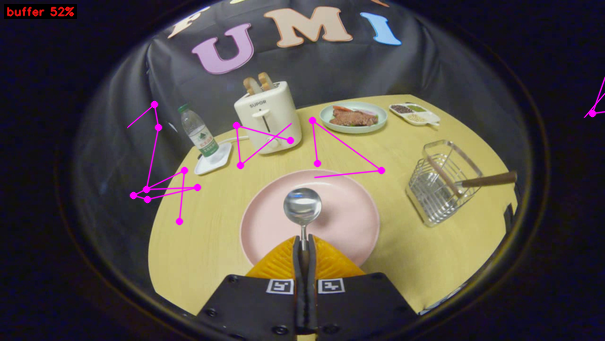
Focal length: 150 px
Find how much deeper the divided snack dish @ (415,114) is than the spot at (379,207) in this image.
14.6 centimetres
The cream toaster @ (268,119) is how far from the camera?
30.2 centimetres
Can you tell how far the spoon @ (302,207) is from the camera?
16.5 centimetres
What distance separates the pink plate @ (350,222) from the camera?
21.4 centimetres
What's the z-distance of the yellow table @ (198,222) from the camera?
27.7 centimetres
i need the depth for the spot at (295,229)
22.6 centimetres
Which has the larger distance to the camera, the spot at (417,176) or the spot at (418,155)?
the spot at (418,155)
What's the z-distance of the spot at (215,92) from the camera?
52.5 centimetres
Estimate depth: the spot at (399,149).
30.8 centimetres
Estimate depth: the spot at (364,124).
34.4 centimetres
